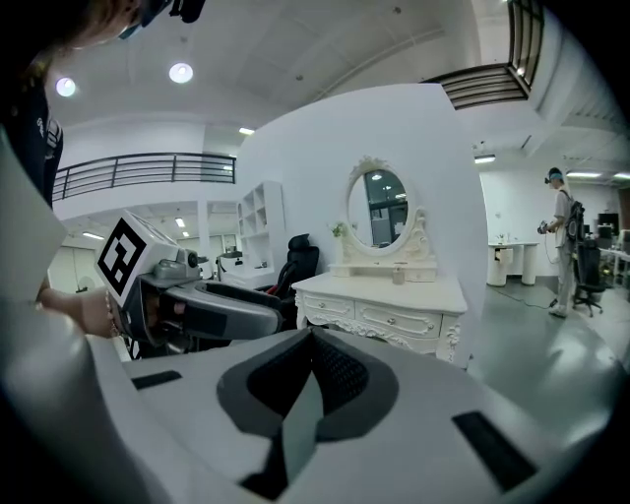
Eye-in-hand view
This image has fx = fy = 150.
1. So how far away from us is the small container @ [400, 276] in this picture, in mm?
Close to 736 millimetres.
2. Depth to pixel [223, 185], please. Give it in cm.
Roughly 310.6 centimetres from the viewpoint.
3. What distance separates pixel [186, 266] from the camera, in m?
Roughly 0.132 metres.
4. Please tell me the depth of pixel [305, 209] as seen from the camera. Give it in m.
Somewhere near 1.555 metres.
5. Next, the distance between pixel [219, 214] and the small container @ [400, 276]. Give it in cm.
It comes to 465.4 centimetres.
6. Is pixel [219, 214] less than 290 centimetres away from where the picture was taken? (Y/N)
N
